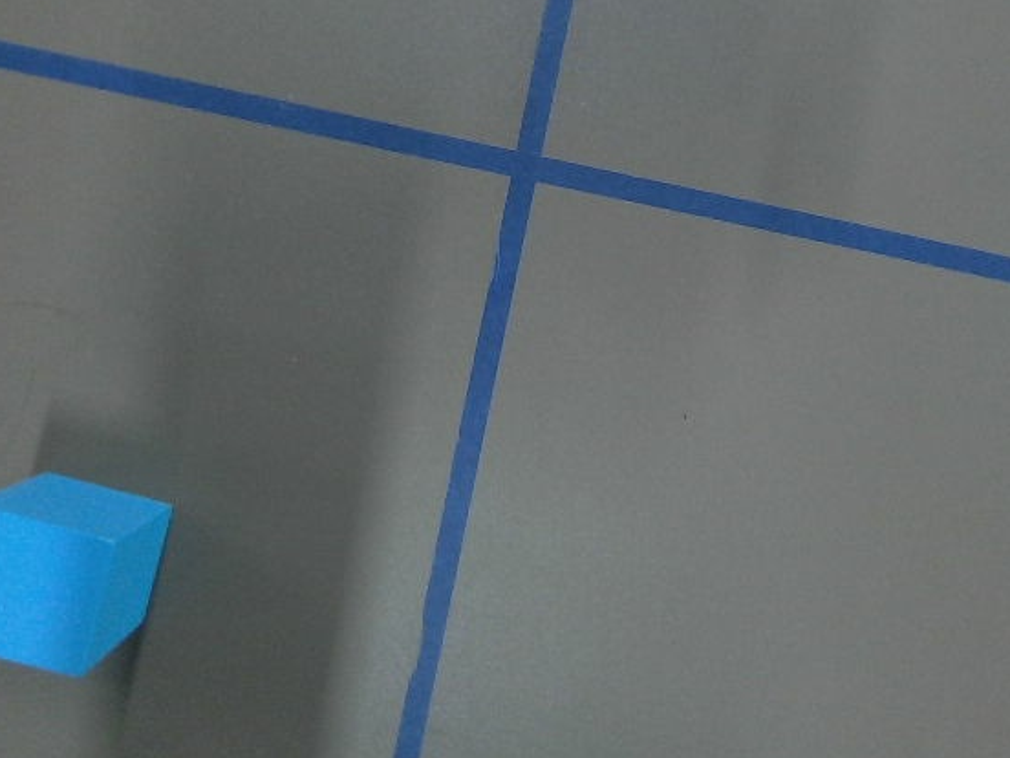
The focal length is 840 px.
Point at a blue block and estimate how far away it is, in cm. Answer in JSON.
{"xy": [70, 550], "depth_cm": 27.7}
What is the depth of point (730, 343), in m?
0.34
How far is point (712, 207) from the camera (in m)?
0.34
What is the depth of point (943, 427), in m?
0.35
